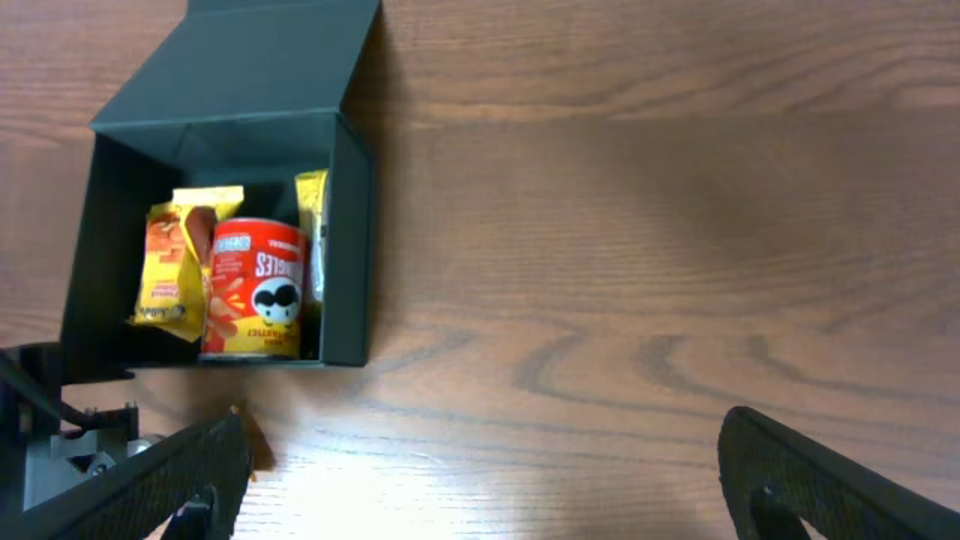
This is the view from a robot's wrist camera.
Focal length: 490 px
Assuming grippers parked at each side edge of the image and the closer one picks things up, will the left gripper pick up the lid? yes
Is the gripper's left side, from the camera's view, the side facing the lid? yes
